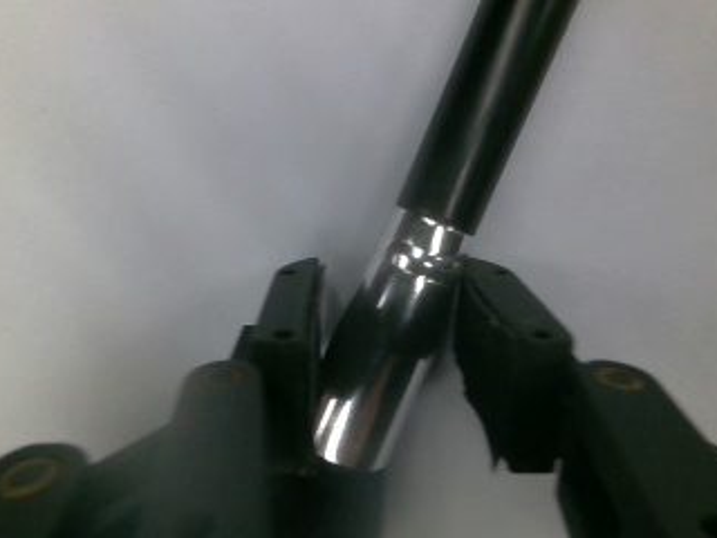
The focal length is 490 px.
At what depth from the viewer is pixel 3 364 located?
11.9cm

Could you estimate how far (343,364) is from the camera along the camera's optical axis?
8.3 cm

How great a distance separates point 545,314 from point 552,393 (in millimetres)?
11

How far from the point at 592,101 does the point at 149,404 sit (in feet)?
0.397

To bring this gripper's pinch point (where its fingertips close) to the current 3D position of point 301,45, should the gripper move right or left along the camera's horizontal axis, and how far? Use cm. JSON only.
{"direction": "left", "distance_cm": 1.8}

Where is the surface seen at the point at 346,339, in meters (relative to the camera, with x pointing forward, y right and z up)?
(0.084, -0.002, -0.012)

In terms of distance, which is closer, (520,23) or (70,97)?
(520,23)

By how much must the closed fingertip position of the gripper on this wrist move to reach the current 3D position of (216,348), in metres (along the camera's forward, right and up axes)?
(0.002, -0.040, -0.013)

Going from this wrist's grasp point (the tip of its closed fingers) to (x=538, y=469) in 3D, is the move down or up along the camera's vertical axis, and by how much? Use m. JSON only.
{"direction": "down", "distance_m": 0.023}

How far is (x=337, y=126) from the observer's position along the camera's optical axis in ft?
0.340

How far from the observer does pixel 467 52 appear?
0.078 m

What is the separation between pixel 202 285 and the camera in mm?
112

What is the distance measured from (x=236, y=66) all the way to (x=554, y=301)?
85 mm

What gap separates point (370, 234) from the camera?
0.107m

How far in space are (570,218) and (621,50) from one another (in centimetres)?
3.4

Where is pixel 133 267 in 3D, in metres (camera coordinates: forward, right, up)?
(0.113, -0.053, 0.000)

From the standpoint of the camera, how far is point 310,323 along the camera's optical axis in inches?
2.98

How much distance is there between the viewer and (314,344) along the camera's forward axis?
0.078 meters

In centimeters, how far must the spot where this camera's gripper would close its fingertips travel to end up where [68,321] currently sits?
7.7

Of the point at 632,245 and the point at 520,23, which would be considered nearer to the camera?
the point at 520,23

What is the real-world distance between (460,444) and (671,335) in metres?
0.052

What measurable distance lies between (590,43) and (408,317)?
6.7 cm

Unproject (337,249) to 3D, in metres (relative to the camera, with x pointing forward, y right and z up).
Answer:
(0.108, -0.005, 0.004)

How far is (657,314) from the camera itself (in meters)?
0.105
